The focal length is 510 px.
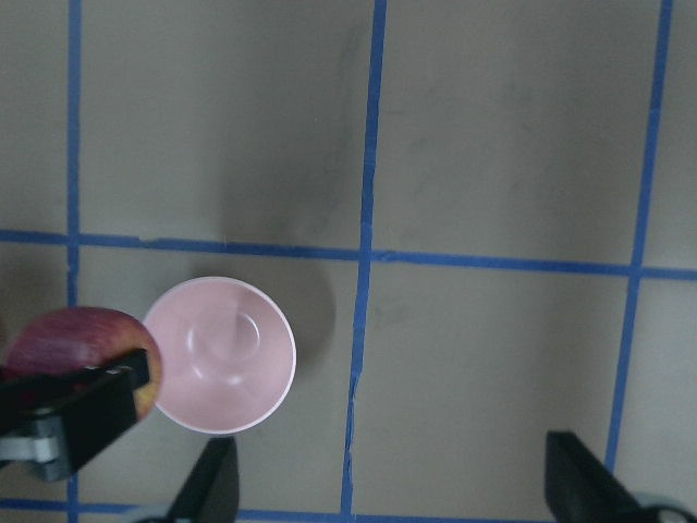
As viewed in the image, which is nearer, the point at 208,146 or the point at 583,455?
the point at 583,455

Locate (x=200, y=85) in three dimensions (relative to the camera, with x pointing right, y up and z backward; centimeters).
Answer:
(-11.9, 14.3, -40.5)

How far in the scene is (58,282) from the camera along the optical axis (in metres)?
0.419

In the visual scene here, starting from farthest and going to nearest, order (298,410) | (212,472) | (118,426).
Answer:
(298,410) > (118,426) > (212,472)

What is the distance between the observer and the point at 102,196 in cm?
41.2

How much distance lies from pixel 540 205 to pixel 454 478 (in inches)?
9.87

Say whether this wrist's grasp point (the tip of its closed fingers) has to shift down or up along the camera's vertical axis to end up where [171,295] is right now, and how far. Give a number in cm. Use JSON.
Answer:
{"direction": "up", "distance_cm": 3.3}

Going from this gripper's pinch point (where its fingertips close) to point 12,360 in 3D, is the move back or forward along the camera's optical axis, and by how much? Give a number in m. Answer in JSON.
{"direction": "forward", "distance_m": 0.116}

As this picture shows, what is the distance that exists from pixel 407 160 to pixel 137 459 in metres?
0.346

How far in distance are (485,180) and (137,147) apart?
28.6 cm

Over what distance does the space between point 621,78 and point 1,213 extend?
0.520m

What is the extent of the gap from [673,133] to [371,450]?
372mm

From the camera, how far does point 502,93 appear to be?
413mm

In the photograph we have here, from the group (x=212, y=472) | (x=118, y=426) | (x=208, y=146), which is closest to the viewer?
(x=212, y=472)

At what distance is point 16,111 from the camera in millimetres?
403

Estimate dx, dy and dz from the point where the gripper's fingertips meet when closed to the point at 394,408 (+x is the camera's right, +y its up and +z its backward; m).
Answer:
(0.027, -0.068, -0.280)

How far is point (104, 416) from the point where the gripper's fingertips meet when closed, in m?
0.155

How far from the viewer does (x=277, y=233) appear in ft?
1.380

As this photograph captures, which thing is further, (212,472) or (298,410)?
(298,410)

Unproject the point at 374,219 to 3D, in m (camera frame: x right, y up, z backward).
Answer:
(0.020, 0.036, -0.422)

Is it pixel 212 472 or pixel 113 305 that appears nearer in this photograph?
pixel 212 472

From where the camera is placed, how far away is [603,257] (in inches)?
16.98

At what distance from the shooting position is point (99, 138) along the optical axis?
16.03 inches

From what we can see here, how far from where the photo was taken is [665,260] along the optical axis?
0.433 meters

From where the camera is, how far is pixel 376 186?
41.9 centimetres

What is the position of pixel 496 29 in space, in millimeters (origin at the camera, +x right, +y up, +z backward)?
(118, 188, -407)

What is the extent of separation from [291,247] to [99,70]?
0.207m
